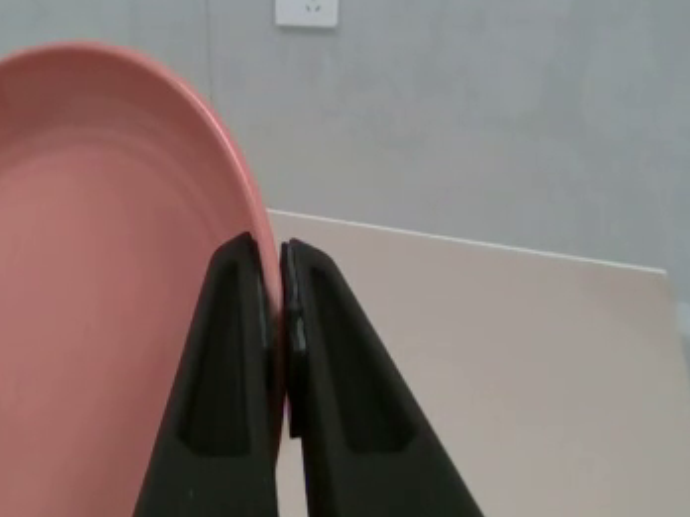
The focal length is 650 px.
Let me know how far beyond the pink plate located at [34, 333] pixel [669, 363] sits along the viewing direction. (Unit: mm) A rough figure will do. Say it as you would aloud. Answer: five hundred twenty-nine millimetres
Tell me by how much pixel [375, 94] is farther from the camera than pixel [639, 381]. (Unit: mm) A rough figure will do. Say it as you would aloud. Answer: two hundred twenty-seven millimetres
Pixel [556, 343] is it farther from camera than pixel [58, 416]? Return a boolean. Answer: true
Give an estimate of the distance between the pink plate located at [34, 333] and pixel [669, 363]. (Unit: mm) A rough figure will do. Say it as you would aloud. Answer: six hundred fifty-eight millimetres
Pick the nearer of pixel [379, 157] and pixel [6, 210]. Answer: pixel [6, 210]
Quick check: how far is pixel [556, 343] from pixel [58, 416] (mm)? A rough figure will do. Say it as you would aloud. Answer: six hundred twenty-three millimetres
